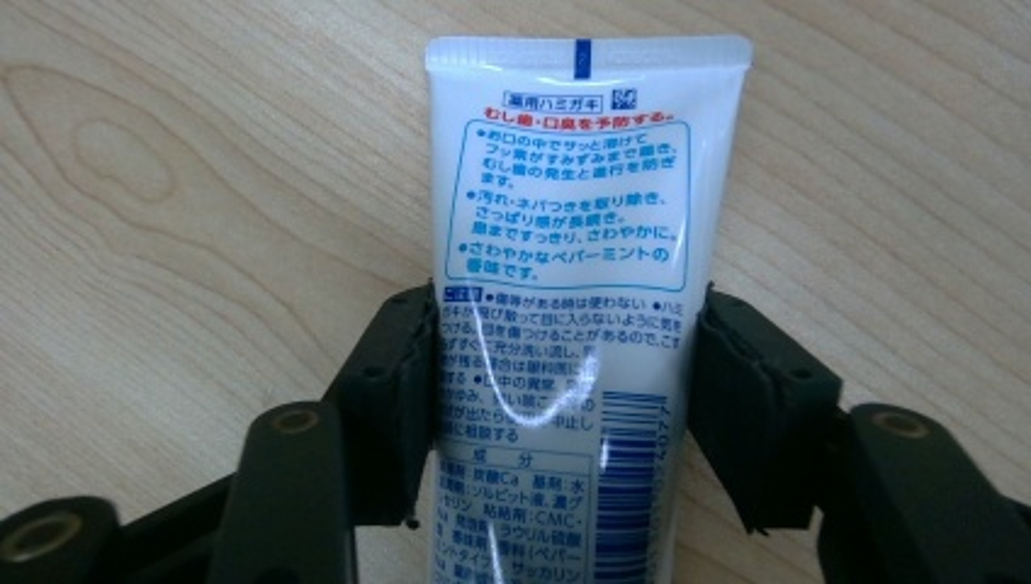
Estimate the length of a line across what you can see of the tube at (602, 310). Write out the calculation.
True size ~ 4.0 cm
Edges: (441, 310), (699, 310)
Apparent size = 699 - 441 = 258 px
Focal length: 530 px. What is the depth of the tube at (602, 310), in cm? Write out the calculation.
Depth = focal length * true size / apparent size = 530 * 4.0 / 258 = 8.2 cm
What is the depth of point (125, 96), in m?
0.12
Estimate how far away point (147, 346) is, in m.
0.12
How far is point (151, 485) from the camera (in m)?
0.12
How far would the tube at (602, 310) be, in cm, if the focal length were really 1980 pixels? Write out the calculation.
Depth = focal length * true size / apparent size = 1980 * 4.0 / 258 = 30.7 cm
